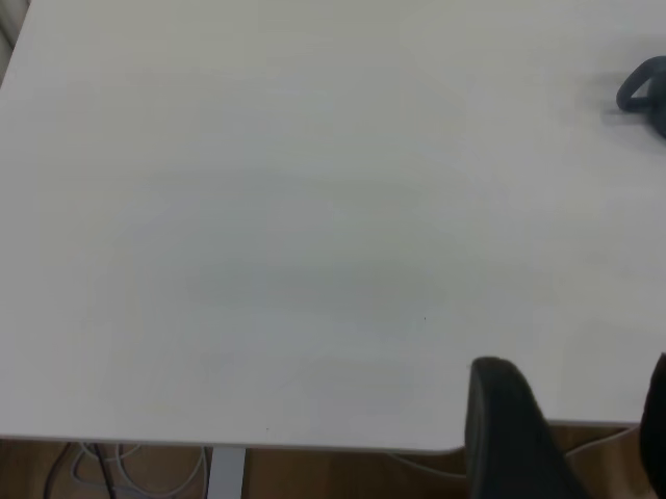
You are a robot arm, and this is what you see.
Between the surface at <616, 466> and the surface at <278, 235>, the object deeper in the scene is the surface at <616, 466>.
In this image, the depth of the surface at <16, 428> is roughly 44.2 centimetres.
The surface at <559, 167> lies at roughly 54.9 centimetres from the camera.
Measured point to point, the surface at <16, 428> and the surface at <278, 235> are 23.2 centimetres apart.
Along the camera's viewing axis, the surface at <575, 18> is 62.8 centimetres out.
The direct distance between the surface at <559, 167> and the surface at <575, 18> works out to 18.1 centimetres.
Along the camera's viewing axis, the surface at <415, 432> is 44.6 centimetres out.
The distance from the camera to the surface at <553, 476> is 8.4 centimetres.
